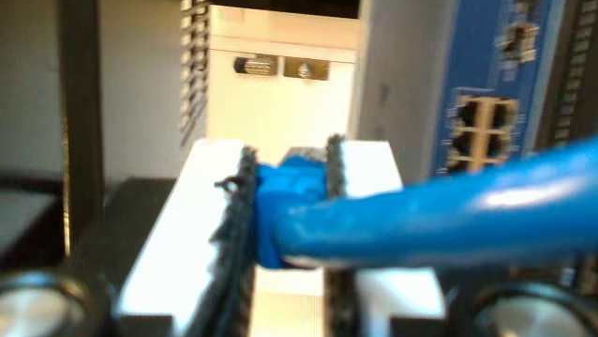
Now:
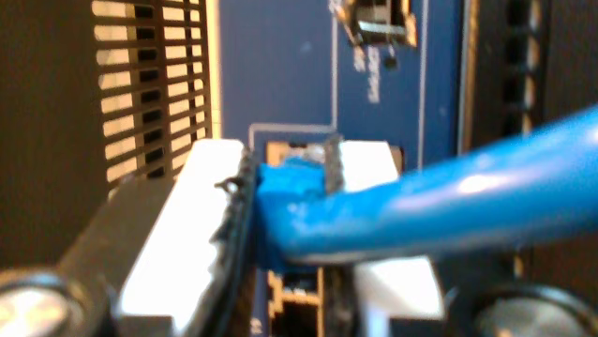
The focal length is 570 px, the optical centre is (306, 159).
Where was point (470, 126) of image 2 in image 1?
[555, 94]
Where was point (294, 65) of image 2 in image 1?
[483, 63]
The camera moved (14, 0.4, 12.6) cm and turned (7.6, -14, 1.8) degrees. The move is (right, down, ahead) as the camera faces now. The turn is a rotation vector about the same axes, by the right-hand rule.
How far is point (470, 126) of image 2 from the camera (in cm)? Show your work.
Same point in image 1: (555, 94)
Lens distortion: small
With the camera's turn undone = (555, 94) rotated by (-7.6, 14, -1.8) degrees = (741, 155)
Disparity in x = 741 − 470 = 271 px
Pixels from centre = 741 − 306 = 435 px
Depth = (focal length × move right − pixels from centre × move ahead) ÷ disparity = (570 × 14 − 435 × 12.6) ÷ 271 = (7980 − 5481) ÷ 271 = 2499 ÷ 271 = 9.2 cm
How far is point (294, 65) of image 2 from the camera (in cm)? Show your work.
Same point in image 1: (483, 63)
Lens distortion: small
With the camera's turn undone = (483, 63) rotated by (-7.6, 14, -1.8) degrees = (645, 125)
Disparity in x = 645 − 294 = 351 px
Pixels from centre = 645 − 306 = 339 px
Depth = (focal length × move right − pixels from centre × move ahead) ÷ disparity = (570 × 14 − 339 × 12.6) ÷ 351 = (7980 − 4271.4) ÷ 351 = 3708.6 ÷ 351 = 10.6 cm
